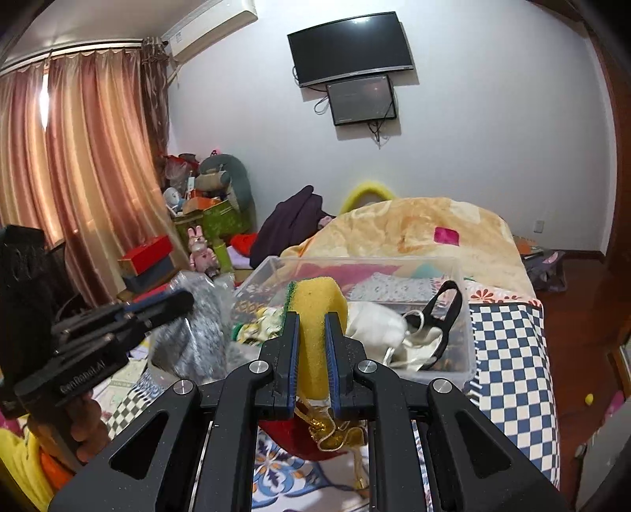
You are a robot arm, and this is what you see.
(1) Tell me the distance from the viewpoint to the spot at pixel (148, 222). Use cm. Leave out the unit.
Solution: 156.5
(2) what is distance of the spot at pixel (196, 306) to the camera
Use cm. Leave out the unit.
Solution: 15.8
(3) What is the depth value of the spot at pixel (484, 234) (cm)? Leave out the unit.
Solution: 62.6
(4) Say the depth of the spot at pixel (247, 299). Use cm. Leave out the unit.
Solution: 29.8
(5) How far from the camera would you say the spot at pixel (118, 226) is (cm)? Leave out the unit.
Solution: 138.8
